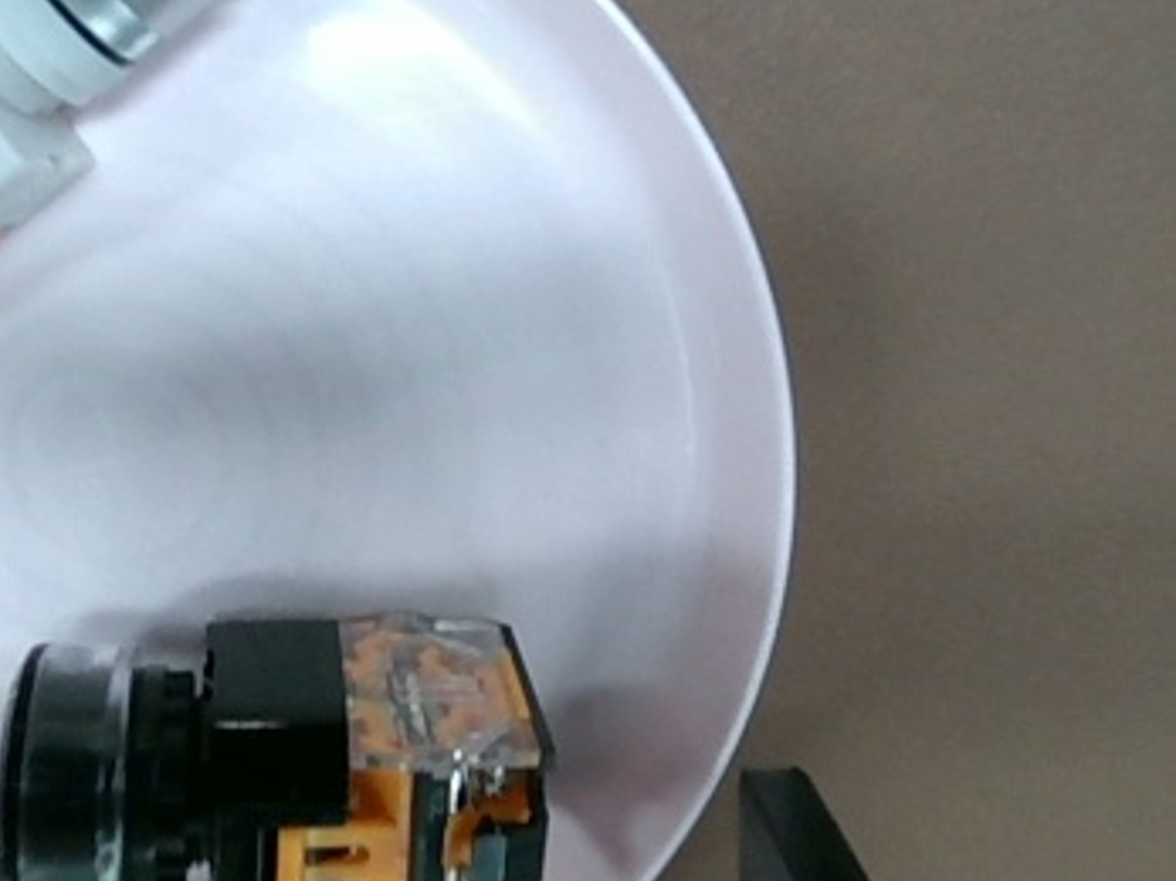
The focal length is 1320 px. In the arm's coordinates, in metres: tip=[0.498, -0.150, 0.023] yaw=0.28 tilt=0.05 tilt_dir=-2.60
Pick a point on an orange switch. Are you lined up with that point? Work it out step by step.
Orange switch: at (279, 784)
Where the gripper would land: (351, 797)
Gap right in the picture ≈ -0.008 m
Gap up in the picture ≈ 0.004 m
Picture right, in the arm's axes = (cos(yaw), sin(yaw)) = (cos(0.28), sin(0.28)) = (0.961, 0.276)
Picture up, in the arm's axes = (-sin(yaw), cos(yaw)) = (-0.276, 0.961)
Move = gap right × picture right + gap up × picture up = -0.008 × (0.961, 0.276) + 0.004 × (-0.276, 0.961) = (-0.009, 0.002) m
Goal = tip + move = (0.498, -0.150) + (-0.009, 0.002) = (0.489, -0.148) m
Length of the move = √((-0.009)² + 0.002²) = 0.009 m
Lined up (within 0.02 m)? 0.009 < 0.02, so yes
